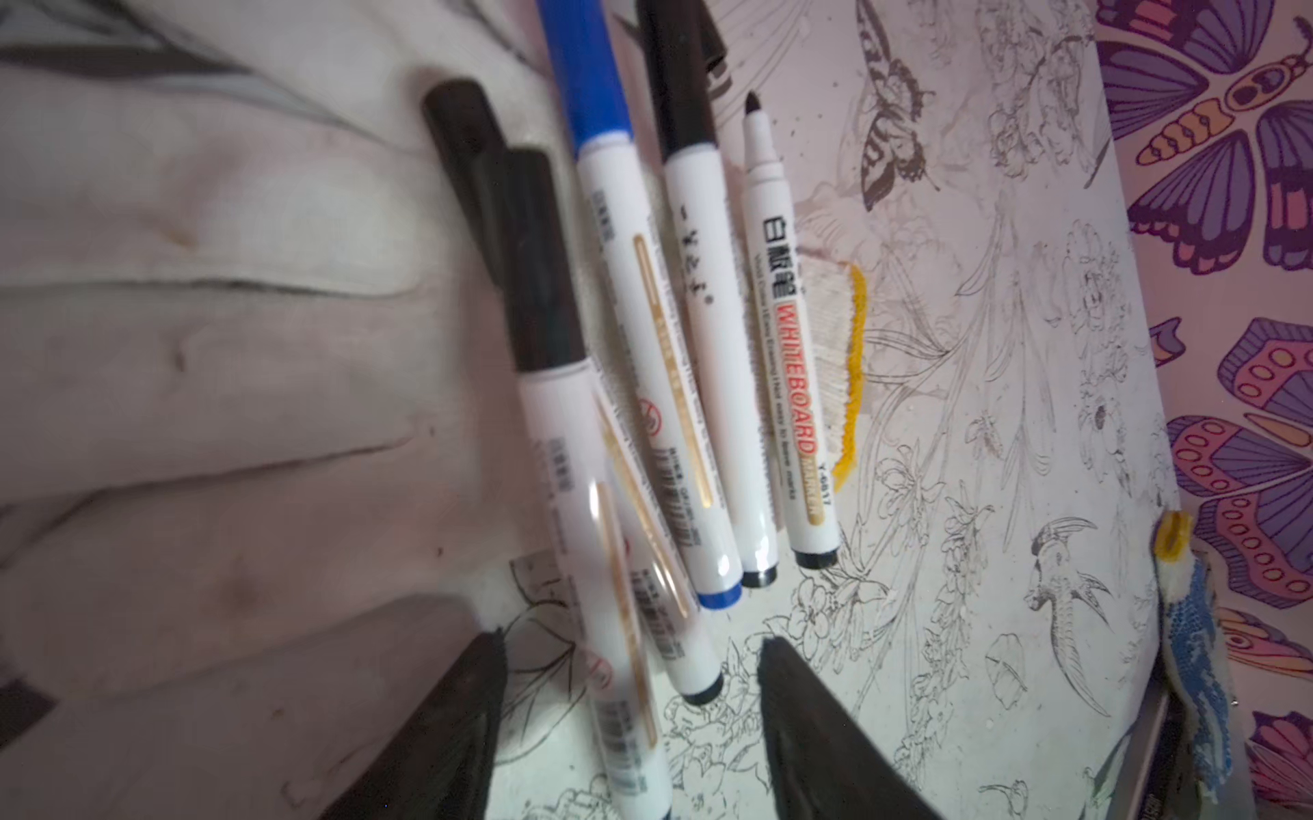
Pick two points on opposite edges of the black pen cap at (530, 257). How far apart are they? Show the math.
True span ≈ 1.4 cm
Opposite edges: (491, 265), (566, 250)
Span in pixels = sqrt((566 - 491)^2 + (265 - 250)^2) = 76 px
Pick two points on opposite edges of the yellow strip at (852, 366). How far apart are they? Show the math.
True span ≈ 7.0 cm
Opposite edges: (844, 482), (860, 269)
Span in pixels = sqrt((860 - 844)^2 + (482 - 269)^2) = 214 px
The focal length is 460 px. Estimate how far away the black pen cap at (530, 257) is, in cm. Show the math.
Depth = focal length * true span / span in pixels = 460 * 1.4 / 76 = 8.5 cm
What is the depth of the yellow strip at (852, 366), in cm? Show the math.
Depth = focal length * true span / span in pixels = 460 * 7.0 / 214 = 15.0 cm
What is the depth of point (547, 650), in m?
0.107
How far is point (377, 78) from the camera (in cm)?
8.7
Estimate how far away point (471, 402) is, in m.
0.095
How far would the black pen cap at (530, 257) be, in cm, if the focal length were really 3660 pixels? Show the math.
Depth = focal length * true span / span in pixels = 3660 * 1.4 / 76 = 67.4 cm
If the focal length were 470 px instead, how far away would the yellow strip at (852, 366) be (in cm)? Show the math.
Depth = focal length * true span / span in pixels = 470 * 7.0 / 214 = 15.4 cm
